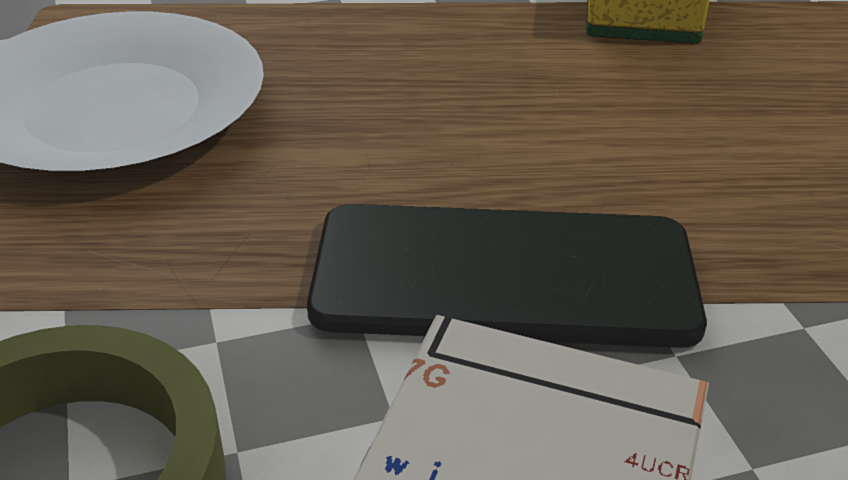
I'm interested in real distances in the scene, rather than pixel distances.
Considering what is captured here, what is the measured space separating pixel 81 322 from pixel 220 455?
97mm

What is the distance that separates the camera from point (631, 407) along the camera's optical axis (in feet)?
0.72

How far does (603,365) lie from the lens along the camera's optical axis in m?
0.23

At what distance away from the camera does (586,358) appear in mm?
230

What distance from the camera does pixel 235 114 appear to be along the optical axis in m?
0.45

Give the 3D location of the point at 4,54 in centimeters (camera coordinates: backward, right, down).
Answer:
(-49.4, -20.4, -9.0)

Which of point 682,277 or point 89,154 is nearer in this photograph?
point 682,277

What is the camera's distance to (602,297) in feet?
1.21

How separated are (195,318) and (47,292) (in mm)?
59

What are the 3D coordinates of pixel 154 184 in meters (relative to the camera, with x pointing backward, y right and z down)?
(-0.437, -0.116, -0.024)

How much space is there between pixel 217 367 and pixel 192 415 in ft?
0.16

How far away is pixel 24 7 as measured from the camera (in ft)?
1.86

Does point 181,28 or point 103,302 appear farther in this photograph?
point 181,28

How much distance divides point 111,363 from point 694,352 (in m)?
0.20

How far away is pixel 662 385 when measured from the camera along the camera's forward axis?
22.4cm

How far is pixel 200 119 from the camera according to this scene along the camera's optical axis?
45.8cm
